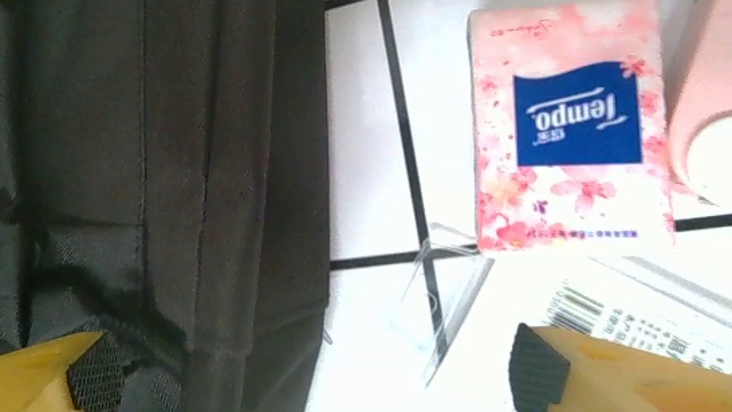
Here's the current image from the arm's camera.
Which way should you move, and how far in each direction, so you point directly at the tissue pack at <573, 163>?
right: 2.9 in, then up: 0.2 in
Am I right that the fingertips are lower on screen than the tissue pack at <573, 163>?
yes
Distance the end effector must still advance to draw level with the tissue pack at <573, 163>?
2.6 in
